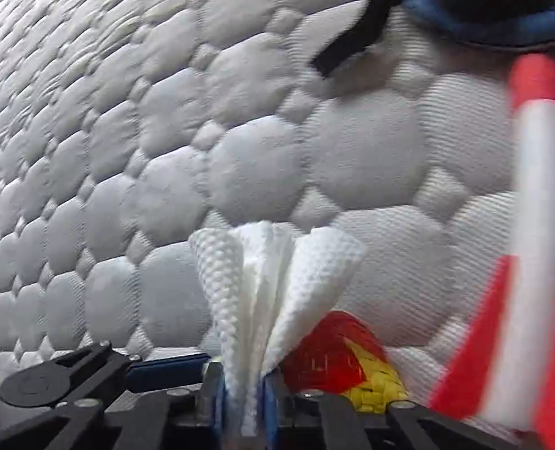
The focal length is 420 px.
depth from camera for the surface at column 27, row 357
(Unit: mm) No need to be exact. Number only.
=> 365
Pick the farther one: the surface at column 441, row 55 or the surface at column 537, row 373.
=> surface at column 441, row 55
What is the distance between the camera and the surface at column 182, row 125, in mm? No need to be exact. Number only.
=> 299
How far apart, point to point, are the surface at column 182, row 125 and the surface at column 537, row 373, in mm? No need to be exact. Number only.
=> 270
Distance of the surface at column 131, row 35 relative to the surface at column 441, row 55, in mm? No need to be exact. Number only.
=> 288
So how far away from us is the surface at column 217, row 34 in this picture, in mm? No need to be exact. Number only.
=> 300
